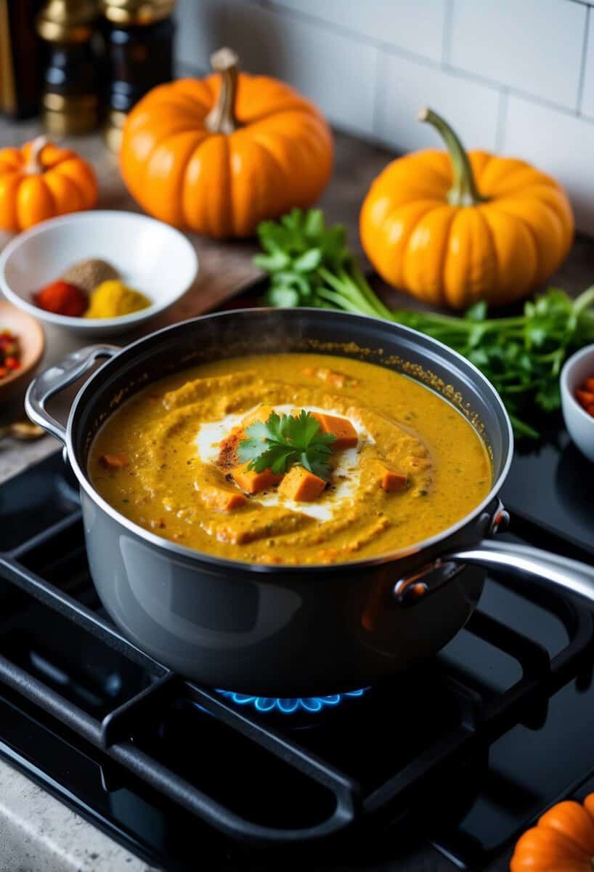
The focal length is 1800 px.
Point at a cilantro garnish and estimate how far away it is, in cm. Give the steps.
Pixel: (287, 445)
Endpoints: (239, 443), (329, 445)
Size in the image = √((329 - 239)² + (445 - 443)²) = 90 px
Actual size ≈ 4.5 cm
Depth = focal length × actual size / size in the image = 1800 × 4.5 / 90 = 90.0 cm
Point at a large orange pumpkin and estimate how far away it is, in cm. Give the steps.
Pixel: (224, 150)
Endpoints: (119, 155), (330, 144)
Size in the image = √((330 - 119)² + (155 - 144)²) = 211 px
Actual size ≈ 14.2 cm
Depth = focal length × actual size / size in the image = 1800 × 14.2 / 211 = 121.1 cm
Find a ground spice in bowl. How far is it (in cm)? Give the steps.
Pixel: (115, 301)
Endpoints: (88, 304), (147, 297)
Size in the image = √((147 - 88)² + (304 - 297)²) = 59 px
Actual size ≈ 3.7 cm
Depth = focal length × actual size / size in the image = 1800 × 3.7 / 59 = 112.9 cm
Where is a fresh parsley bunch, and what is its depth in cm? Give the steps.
Pixel: (313, 266)
Endpoints: (258, 226), (389, 317)
Size in the image = √((389 - 258)² + (317 - 226)²) = 160 px
Actual size ≈ 10.2 cm
Depth = focal length × actual size / size in the image = 1800 × 10.2 / 160 = 114.8 cm
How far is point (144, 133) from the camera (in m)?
1.22
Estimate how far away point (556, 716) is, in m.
0.90
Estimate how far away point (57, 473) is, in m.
1.03
